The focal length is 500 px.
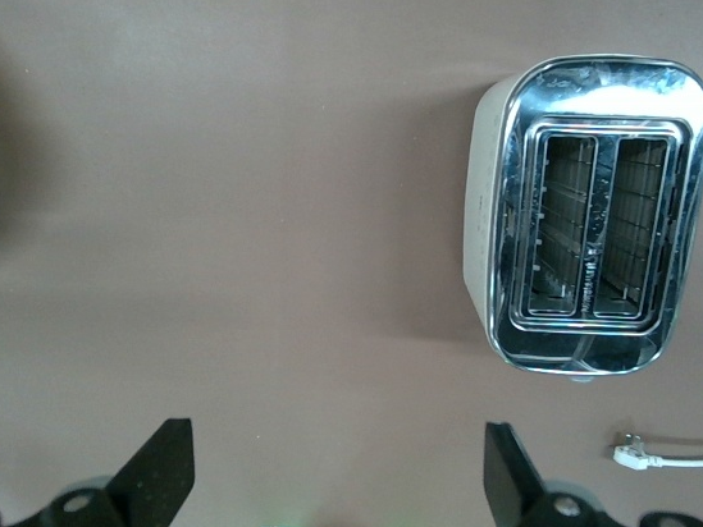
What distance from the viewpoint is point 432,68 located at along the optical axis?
0.516 meters

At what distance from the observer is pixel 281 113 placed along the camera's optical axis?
0.541 metres

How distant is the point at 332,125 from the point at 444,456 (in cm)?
43.3

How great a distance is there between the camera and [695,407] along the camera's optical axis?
58.9cm

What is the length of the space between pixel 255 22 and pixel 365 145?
0.172m

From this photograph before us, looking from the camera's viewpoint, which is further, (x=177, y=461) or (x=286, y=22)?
(x=286, y=22)

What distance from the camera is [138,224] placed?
58.7cm

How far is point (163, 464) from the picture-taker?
13.2cm

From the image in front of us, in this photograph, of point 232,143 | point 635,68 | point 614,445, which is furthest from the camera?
point 614,445

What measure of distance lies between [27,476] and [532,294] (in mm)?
702

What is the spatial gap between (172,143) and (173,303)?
0.622 ft

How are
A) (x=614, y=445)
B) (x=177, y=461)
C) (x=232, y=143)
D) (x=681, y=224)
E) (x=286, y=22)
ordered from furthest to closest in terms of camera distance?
(x=614, y=445) > (x=232, y=143) > (x=286, y=22) > (x=681, y=224) > (x=177, y=461)

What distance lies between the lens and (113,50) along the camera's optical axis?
53.9cm

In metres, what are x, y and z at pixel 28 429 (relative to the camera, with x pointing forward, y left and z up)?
(0.671, 0.423, -0.217)

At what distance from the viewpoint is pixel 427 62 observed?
515mm

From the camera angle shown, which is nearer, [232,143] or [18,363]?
[232,143]

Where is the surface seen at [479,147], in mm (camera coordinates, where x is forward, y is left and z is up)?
(455, -120, 108)

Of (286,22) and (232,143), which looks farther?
(232,143)

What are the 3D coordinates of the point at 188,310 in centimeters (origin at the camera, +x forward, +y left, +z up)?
(60.9, 19.6, -5.6)

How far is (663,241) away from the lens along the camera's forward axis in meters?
0.366

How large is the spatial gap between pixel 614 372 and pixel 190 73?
1.668ft

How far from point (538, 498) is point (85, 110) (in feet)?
1.979

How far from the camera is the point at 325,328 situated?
60.2 cm
